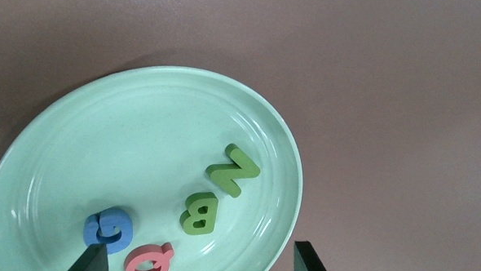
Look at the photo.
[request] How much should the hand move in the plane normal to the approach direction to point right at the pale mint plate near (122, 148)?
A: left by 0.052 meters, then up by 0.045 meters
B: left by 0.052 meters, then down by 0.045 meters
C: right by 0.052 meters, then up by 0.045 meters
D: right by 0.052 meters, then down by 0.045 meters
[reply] A
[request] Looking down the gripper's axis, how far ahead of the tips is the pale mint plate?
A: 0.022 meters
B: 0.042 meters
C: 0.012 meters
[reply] B
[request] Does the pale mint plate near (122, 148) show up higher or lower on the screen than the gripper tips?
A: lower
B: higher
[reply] B
